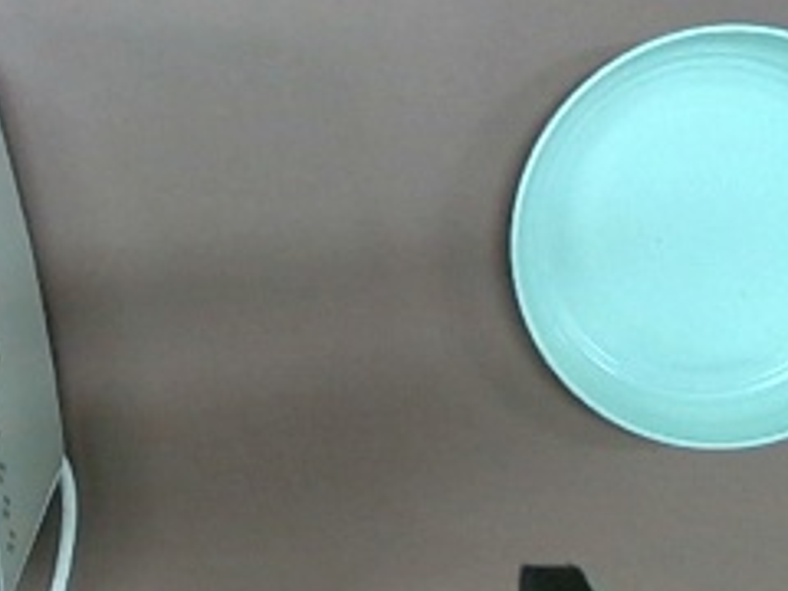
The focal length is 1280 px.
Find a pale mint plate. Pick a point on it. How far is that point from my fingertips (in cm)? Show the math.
Where the fingertips would meet: at (147, 587), depth ≈ 16.4 cm
Pale mint plate: at (723, 231), depth ≈ 60.1 cm
Ahead = object depth - fingertip depth = 60.1 - 16.4 = 43.7 cm
Right of the fingertips ≈ 24.6 cm
Down from the fingertips ≈ -0.3 cm
Distance = sqrt(ahead^2 + right^2 + down^2) = sqrt(43.7^2 + 24.6^2 + (-0.3)^2) = 50.1 cm
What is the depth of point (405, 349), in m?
0.615
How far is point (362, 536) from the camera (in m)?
0.624
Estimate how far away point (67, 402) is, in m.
0.619
